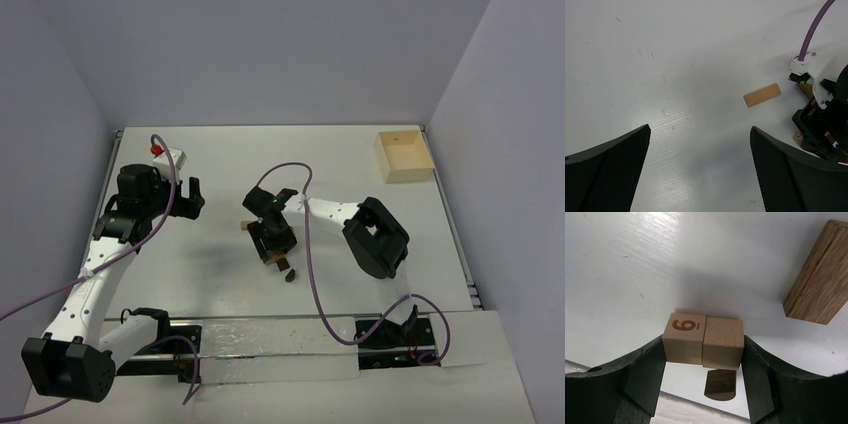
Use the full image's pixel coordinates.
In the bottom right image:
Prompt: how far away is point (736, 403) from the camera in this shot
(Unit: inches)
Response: Roughly 10in.

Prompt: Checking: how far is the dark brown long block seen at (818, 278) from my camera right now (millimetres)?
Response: Roughly 99mm.

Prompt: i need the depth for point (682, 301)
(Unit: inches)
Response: Roughly 6in.

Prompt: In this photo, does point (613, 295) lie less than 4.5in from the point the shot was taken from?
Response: Nope.

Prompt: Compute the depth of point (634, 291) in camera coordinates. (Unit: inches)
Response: Roughly 6in.

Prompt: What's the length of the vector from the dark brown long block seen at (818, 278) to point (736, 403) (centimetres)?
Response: Roughly 22cm.

